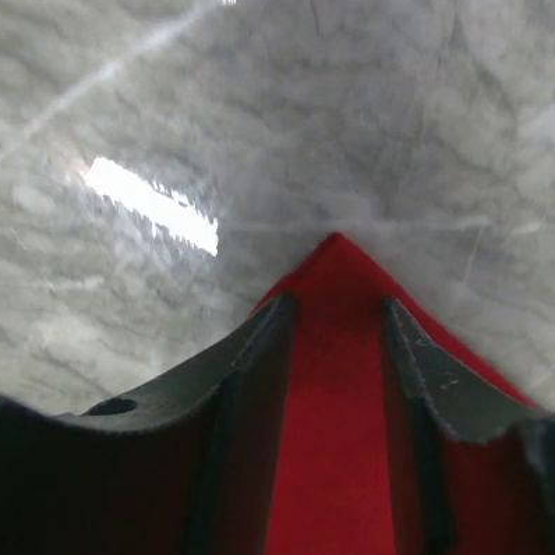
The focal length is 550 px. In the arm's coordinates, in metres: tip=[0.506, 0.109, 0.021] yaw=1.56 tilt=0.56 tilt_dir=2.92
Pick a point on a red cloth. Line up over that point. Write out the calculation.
Red cloth: at (332, 515)
Where the gripper would land: (333, 301)
Error right in the image: about 0.000 m
Error up in the image: about -0.080 m
Image right, in the arm's axes = (cos(yaw), sin(yaw)) = (cos(1.56), sin(1.56)) = (0.011, 1.000)
Image up, in the arm's axes = (-sin(yaw), cos(yaw)) = (-1.000, 0.011)
Move = error right * image right + error up * image up = 0.000 * (0.011, 1.000) + (-0.080) * (-1.000, 0.011) = (0.080, -0.001) m
Target = tip + move = (0.506, 0.109) + (0.080, -0.001) = (0.586, 0.108) m
Distance to move = sqrt(0.080^2 + (-0.001)^2) = 0.080 m
Lined up already (within 0.02 m)? 0.080 >= 0.02, so no
